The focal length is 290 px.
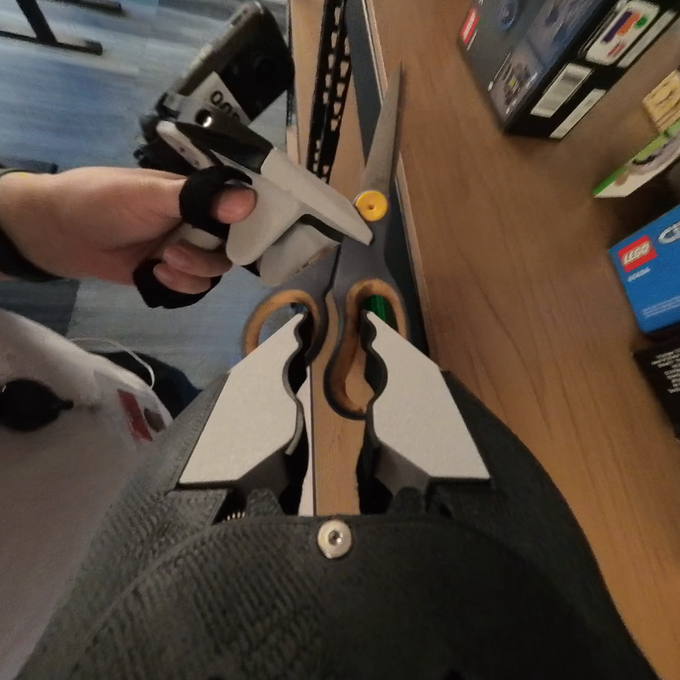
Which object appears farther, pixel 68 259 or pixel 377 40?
pixel 377 40

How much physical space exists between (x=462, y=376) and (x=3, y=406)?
0.868 feet

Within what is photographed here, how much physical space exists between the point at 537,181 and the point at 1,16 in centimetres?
320.5

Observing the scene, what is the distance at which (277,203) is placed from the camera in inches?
5.87

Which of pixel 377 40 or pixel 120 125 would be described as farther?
pixel 120 125

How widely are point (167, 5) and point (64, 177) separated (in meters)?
3.239

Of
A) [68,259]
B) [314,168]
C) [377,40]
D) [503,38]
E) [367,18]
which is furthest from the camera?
[314,168]

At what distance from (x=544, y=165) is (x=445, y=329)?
0.209 meters

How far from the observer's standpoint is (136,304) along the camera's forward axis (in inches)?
51.04

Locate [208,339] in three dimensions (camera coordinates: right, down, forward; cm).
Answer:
(-60.3, -0.1, 131.1)

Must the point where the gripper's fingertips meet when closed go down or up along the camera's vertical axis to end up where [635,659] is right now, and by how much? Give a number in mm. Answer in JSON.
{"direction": "down", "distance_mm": 59}

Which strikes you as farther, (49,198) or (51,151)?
(51,151)

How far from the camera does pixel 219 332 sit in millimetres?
1332

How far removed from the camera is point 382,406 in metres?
0.082

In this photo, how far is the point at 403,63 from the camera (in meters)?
0.262

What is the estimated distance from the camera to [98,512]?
0.189 meters

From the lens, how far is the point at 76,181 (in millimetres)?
158

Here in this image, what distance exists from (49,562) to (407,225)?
293 mm

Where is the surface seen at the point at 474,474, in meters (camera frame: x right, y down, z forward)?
(0.030, 0.030, 0.064)

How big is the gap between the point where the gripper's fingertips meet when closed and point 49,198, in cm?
17.5

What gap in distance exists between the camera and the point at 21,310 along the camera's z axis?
1183 mm

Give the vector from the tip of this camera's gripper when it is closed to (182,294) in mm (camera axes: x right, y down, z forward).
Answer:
(-105, -17, 39)

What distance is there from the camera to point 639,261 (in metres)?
0.209

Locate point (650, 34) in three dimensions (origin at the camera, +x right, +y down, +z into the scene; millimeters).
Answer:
(217, -214, 199)

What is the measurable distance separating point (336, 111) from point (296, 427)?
2.156 feet

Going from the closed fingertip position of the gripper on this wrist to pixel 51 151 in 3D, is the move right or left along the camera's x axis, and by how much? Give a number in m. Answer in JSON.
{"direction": "left", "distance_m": 1.492}

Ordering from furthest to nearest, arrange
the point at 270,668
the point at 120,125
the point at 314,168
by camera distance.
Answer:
the point at 120,125 > the point at 314,168 > the point at 270,668
